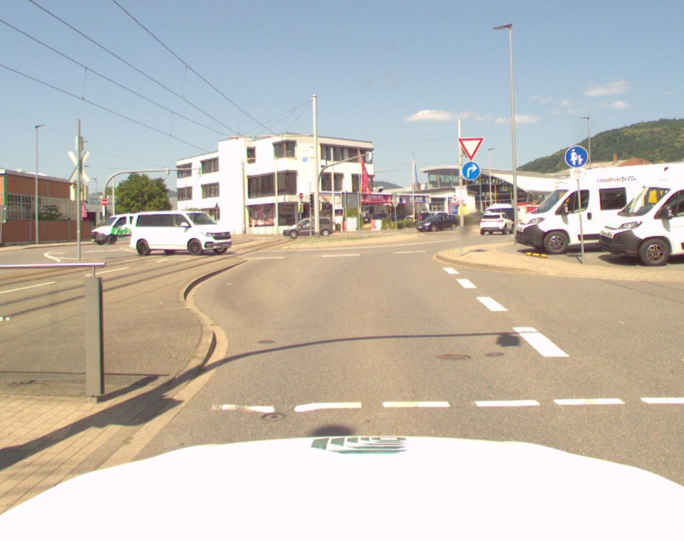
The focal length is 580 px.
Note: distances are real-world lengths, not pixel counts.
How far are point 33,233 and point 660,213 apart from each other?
44.7 m

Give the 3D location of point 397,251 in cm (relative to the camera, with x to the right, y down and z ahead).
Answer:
(229, -80, 2382)

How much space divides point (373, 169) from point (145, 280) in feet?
207

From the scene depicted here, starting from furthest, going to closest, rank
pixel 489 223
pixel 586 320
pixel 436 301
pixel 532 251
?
1. pixel 489 223
2. pixel 532 251
3. pixel 436 301
4. pixel 586 320

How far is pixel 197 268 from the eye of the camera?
57.9 feet

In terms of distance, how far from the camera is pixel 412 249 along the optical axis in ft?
83.9

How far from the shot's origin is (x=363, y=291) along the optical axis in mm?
11990

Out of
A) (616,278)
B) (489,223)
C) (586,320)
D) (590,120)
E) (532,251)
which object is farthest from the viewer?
(590,120)

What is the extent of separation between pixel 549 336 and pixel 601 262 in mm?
10079

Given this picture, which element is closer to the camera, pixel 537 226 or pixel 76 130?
pixel 537 226

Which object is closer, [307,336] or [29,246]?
[307,336]

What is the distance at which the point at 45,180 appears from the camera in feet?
165

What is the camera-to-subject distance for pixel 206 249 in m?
25.0

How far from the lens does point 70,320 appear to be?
28.3ft

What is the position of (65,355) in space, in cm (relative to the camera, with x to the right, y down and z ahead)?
(-298, 88, 644)

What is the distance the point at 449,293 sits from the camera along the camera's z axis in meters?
11.4

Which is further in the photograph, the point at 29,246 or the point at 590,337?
the point at 29,246

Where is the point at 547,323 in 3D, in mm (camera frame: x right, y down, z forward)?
(2786, 694, 7928)

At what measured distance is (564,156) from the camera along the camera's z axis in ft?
51.7

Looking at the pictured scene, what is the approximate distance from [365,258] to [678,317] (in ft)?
43.6

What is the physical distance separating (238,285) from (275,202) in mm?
55931

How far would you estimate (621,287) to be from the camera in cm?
1176

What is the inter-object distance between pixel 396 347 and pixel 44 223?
4747 cm
